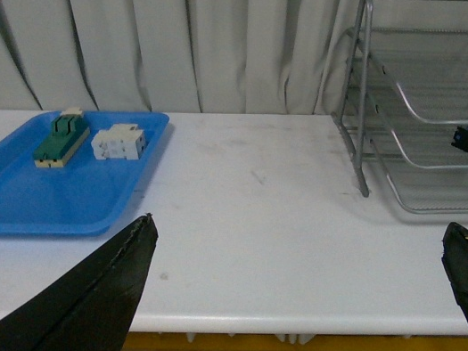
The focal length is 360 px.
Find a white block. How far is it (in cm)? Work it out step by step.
Pixel: (118, 143)
Edges: (92, 141), (145, 141)
Size in the image = 145 − 92 = 53 px
Real size ≈ 8.4 cm
Distance = focal length × real size ÷ size in the image = 360 × 8.4 ÷ 53 = 57.1 cm
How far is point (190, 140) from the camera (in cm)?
66.0
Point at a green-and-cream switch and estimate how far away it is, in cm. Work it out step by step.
Pixel: (61, 140)
Edges: (40, 168), (81, 114)
Size in the image = √((81 − 40)² + (168 − 114)²) = 68 px
Real size ≈ 11.7 cm
Distance = focal length × real size ÷ size in the image = 360 × 11.7 ÷ 68 = 61.9 cm
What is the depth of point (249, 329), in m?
0.350
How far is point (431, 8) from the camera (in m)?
0.614
